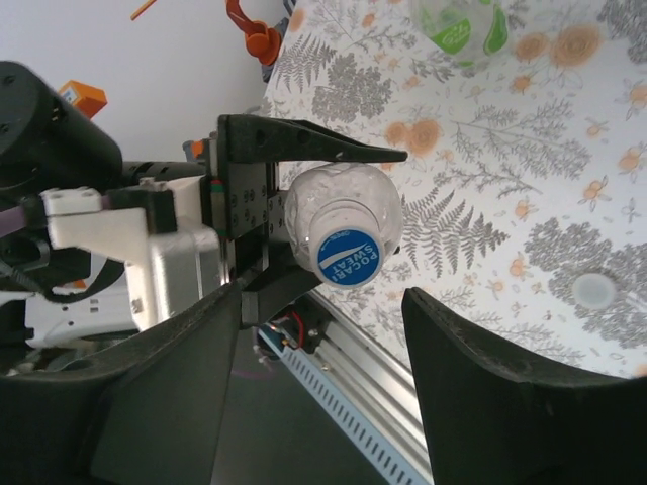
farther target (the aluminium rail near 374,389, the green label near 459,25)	The aluminium rail
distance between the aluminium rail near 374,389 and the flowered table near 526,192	29.5 cm
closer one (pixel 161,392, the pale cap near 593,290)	Pixel 161,392
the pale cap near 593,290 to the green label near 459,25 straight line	26.9 cm
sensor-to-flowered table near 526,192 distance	39.8 cm
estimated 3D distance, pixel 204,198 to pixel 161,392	13.0 cm
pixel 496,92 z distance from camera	42.8 cm
